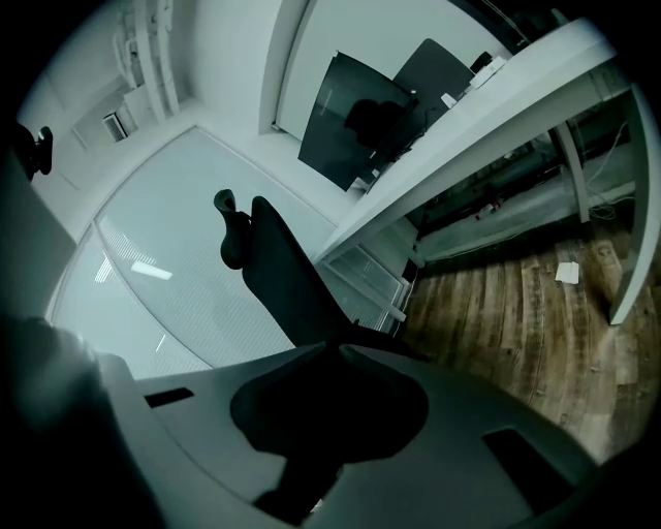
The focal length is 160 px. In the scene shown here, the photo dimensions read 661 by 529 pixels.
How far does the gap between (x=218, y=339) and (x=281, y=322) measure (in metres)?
0.46

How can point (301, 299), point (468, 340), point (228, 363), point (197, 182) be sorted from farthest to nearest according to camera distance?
point (197, 182)
point (228, 363)
point (468, 340)
point (301, 299)

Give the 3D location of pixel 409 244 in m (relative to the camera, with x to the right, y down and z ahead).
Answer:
(0.626, -0.175, 1.225)

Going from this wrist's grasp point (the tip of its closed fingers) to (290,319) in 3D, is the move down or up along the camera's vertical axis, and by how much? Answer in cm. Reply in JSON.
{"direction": "down", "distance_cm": 14.5}

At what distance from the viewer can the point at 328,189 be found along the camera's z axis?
1.16m

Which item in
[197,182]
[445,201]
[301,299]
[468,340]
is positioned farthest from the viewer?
[445,201]

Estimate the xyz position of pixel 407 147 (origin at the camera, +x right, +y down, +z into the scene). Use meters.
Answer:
(0.356, -0.574, 0.615)

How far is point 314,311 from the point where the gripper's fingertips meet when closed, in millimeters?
325

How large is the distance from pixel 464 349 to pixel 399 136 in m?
1.06

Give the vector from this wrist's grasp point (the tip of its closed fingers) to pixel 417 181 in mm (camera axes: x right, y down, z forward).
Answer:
(163, -210, 146)

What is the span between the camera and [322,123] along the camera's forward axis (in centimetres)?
61.1

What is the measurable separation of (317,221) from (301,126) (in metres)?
0.83

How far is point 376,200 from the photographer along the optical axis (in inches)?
16.97

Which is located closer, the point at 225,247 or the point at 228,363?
the point at 225,247

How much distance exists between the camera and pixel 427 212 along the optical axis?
155.0 centimetres

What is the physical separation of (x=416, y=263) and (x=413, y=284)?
180 mm

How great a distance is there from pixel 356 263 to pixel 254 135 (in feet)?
4.56

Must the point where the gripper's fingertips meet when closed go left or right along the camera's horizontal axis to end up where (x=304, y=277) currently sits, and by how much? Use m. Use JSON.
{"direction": "left", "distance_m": 0.065}

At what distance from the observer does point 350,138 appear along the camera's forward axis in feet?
2.08

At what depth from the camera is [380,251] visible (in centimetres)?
120.4

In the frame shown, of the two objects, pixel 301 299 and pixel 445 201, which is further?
pixel 445 201

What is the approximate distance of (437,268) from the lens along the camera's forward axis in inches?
41.99

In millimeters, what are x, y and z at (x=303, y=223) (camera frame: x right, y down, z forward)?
(-212, -286, 1046)

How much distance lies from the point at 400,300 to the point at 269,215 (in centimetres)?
112.7

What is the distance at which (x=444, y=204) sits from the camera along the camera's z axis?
4.415 ft

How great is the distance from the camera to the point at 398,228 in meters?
1.29

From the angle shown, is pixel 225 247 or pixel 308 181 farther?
pixel 308 181
